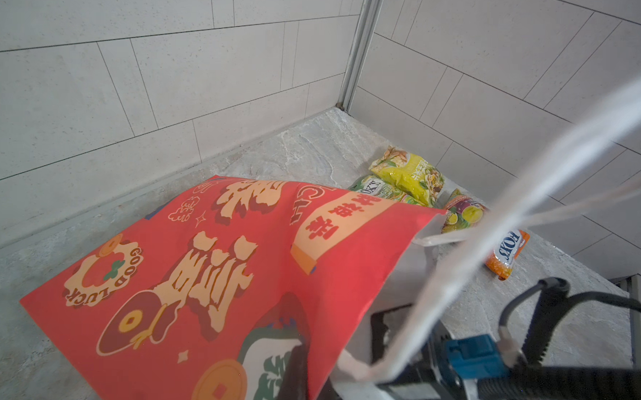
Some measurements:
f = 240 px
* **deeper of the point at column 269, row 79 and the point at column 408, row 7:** The point at column 408, row 7.
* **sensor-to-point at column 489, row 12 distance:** 516mm.
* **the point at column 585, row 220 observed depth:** 543mm.
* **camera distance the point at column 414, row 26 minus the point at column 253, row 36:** 174mm.
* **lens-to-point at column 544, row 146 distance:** 545mm.
